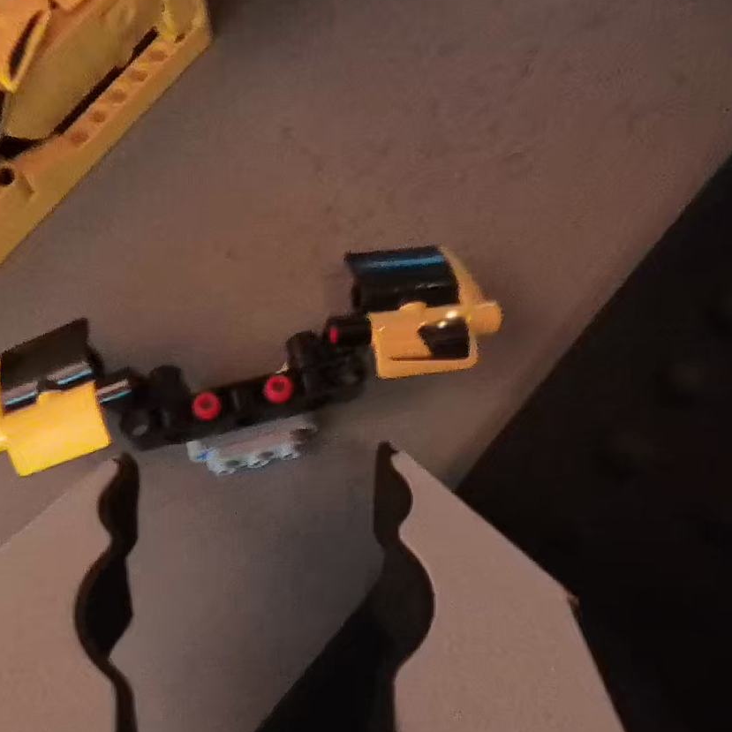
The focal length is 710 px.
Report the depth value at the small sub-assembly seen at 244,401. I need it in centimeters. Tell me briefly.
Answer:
Somewhere near 15 cm.
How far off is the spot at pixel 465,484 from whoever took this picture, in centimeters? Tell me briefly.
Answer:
The depth is 16 cm.
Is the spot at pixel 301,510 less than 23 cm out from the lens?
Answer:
yes
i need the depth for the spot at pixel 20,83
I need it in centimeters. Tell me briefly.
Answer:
It's 17 cm away.
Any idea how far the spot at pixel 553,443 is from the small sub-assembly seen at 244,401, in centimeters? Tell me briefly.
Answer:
They're about 7 cm apart.
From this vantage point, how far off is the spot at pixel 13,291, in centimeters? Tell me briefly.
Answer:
19 cm.
